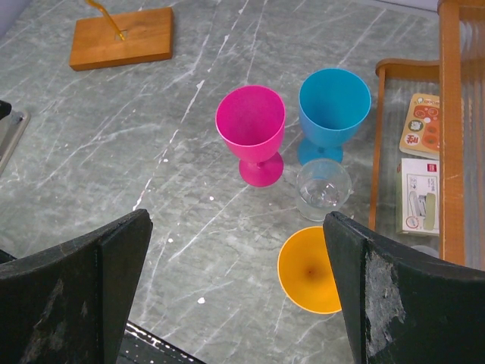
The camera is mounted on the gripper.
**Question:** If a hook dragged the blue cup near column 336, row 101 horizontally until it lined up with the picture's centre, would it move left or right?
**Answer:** left

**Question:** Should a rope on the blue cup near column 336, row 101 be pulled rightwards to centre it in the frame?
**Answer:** no

